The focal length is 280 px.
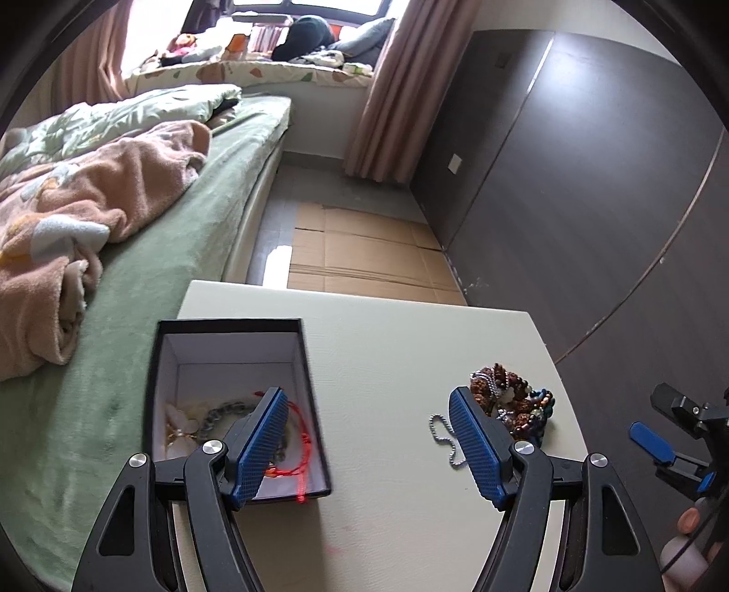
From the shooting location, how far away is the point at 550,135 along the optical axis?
0.61 m

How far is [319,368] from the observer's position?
23.2 centimetres

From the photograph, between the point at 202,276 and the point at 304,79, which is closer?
the point at 202,276

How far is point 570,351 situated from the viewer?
0.59 m

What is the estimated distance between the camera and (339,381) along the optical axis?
0.23m

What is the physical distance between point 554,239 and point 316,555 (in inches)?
34.09

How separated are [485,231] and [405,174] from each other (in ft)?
2.60

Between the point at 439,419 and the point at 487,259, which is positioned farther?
the point at 487,259

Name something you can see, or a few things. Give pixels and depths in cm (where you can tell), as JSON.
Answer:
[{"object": "peach blanket", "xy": [83, 210]}, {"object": "green sheet", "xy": [182, 256], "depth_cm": 26.9}, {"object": "red cord bracelet", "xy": [299, 437]}, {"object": "silver chain", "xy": [440, 431]}, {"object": "white table", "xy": [392, 346], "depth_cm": 26.8}, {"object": "dark wardrobe", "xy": [570, 182], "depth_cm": 57.5}]

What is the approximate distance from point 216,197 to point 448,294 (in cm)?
90.3

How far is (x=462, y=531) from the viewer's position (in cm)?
16.6

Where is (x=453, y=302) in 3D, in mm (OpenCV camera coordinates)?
(333, -57, 1046)

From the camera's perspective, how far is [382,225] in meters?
1.27

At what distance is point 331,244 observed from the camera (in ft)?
3.55

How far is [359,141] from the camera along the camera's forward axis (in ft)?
4.21

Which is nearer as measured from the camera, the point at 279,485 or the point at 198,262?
the point at 279,485

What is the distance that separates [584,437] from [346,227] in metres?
1.16

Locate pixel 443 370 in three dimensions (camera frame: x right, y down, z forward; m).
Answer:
(0.076, 0.053, 0.266)
